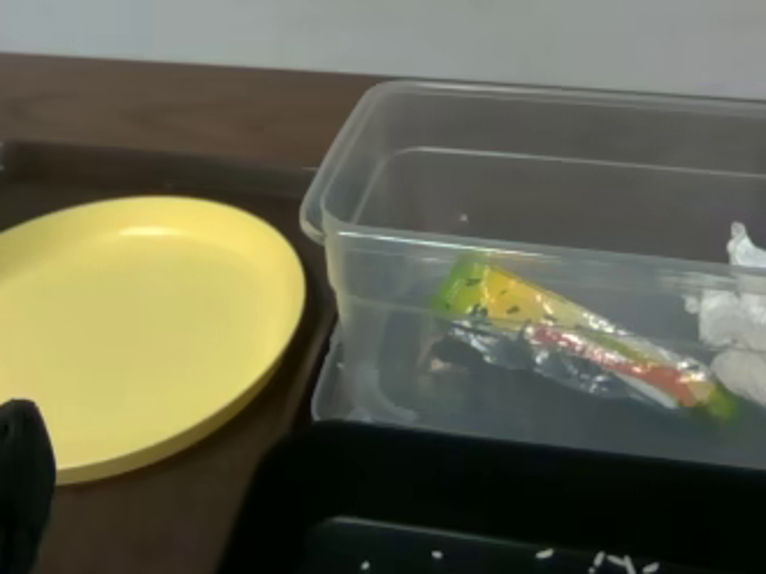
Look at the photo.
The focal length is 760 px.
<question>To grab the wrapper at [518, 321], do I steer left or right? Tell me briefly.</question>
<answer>I'm going with right.</answer>
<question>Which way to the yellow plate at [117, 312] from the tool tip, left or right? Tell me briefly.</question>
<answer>From what I can see, left.</answer>
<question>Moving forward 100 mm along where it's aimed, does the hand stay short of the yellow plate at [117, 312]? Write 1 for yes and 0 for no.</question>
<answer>1</answer>
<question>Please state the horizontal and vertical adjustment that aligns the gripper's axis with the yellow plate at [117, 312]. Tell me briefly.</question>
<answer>You'd move 142 mm left and 135 mm down.</answer>
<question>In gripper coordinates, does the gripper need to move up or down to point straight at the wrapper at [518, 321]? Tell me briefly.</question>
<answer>Move the gripper down.</answer>
